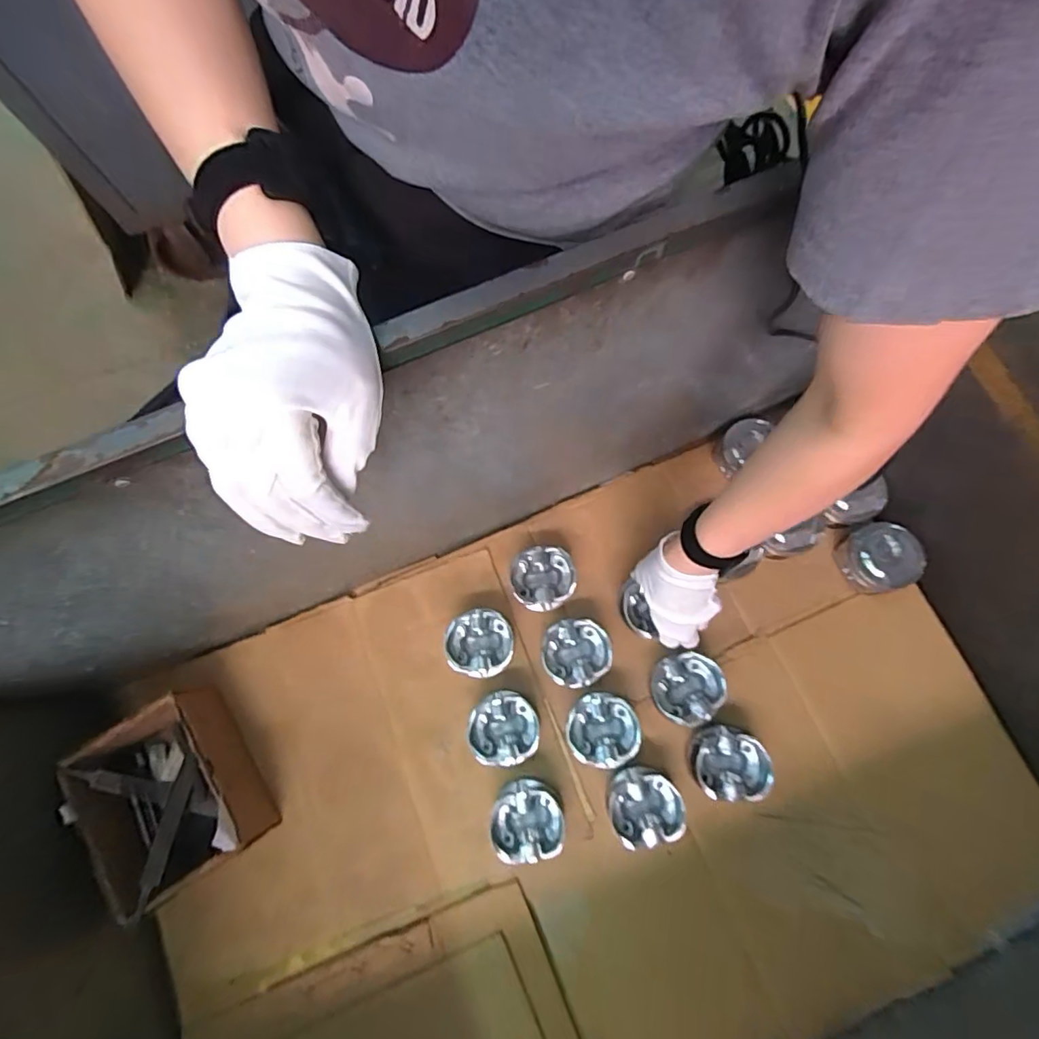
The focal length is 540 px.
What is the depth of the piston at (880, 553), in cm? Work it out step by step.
Endpoints: (834, 557), (926, 557)
True size ≈ 11.9 cm
Size in the image = 926 − 834 = 92 px
Depth = focal length × true size ÷ size in the image = 540 × 11.9 ÷ 92 = 69.8 cm
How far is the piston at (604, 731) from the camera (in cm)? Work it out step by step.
Endpoints: (603, 691), (603, 769)
True size ≈ 9.5 cm
Size in the image = 769 − 691 = 78 px
Depth = focal length × true size ÷ size in the image = 540 × 9.5 ÷ 78 = 65.8 cm
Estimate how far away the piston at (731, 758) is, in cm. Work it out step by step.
Endpoints: (689, 762), (772, 762)
True size ≈ 10.0 cm
Size in the image = 772 − 689 = 83 px
Depth = focal length × true size ÷ size in the image = 540 × 10.0 ÷ 83 = 65.1 cm
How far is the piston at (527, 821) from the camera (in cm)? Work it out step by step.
Endpoints: (527, 777), (527, 864)
True size ≈ 10.3 cm
Size in the image = 864 − 777 = 87 px
Depth = focal length × true size ÷ size in the image = 540 × 10.3 ÷ 87 = 63.9 cm
